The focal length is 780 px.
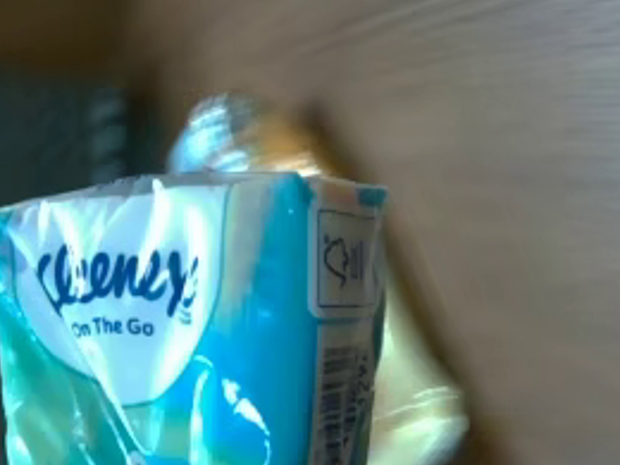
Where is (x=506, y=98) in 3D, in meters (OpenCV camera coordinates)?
(0.056, -0.038, 0.230)

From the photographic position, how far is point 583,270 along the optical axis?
197 mm

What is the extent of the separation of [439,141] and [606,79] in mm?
74

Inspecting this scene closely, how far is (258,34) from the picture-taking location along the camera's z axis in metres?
0.440

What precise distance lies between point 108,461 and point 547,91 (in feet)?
0.532

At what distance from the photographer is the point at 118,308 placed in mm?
90

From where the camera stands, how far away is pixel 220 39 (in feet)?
1.685

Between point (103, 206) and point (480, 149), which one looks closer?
point (103, 206)

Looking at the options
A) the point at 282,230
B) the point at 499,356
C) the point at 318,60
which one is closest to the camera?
the point at 282,230

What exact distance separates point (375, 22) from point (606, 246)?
5.98 inches

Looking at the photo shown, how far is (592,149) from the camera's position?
196 mm

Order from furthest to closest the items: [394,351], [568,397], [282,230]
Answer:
[394,351], [568,397], [282,230]

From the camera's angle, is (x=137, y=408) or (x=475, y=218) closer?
(x=137, y=408)

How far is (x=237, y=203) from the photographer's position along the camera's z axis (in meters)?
0.080

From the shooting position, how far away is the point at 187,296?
0.084 m

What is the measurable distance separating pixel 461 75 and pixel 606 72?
6.3 cm

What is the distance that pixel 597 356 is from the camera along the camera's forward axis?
0.191 m

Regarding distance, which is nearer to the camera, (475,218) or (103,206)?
(103,206)

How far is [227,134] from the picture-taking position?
347mm

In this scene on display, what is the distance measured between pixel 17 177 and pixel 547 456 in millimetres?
539

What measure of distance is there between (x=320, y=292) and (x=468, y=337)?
0.171 metres

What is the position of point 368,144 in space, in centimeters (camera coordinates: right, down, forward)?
(2.2, -3.4, 31.0)

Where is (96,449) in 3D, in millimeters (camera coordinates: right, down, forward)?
(-27, 28, 95)
